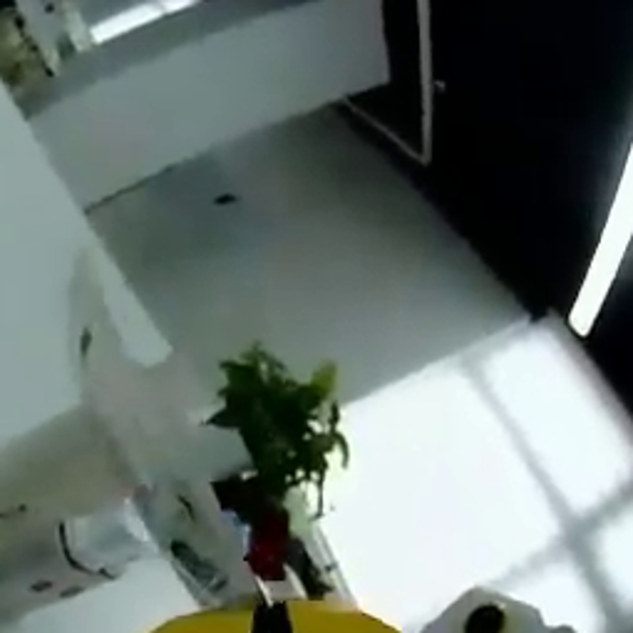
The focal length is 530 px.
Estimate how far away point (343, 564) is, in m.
2.297
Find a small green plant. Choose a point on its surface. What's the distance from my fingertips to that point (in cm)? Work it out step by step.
Where the fingertips would meet: pixel (243, 581), depth ≈ 12.4 cm
Small green plant: pixel (289, 418), depth ≈ 115.0 cm
Ahead = object depth - fingertip depth = 115.0 - 12.4 = 102.6 cm
Right of the fingertips ≈ 7.9 cm
Down from the fingertips ≈ 3.6 cm
Distance = √(ahead² + right² + down²) = √(102.6² + 7.9² + 3.6²) = 103.0 cm
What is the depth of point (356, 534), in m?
2.352
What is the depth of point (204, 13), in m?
2.426
